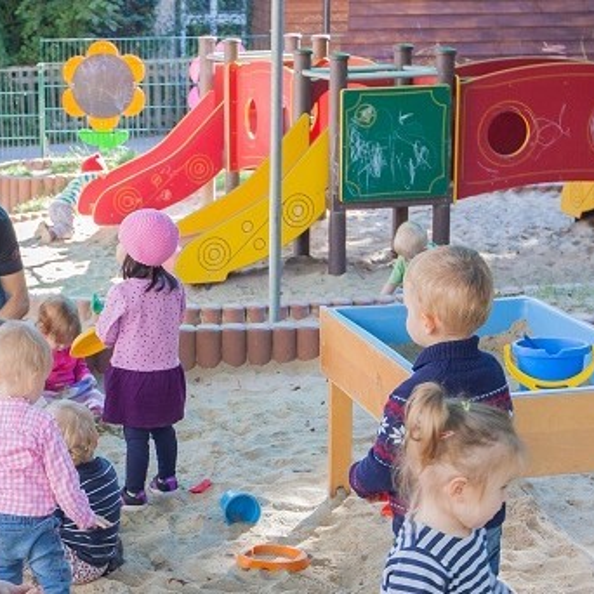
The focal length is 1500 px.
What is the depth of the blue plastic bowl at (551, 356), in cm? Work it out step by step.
Opposite edges: (510, 348), (591, 348)
Physical span ≈ 21.6 cm
Apparent span = 591 - 510 = 81 px
Distance = focal length · physical span / apparent span = 1500 · 21.6 / 81 = 400.0 cm
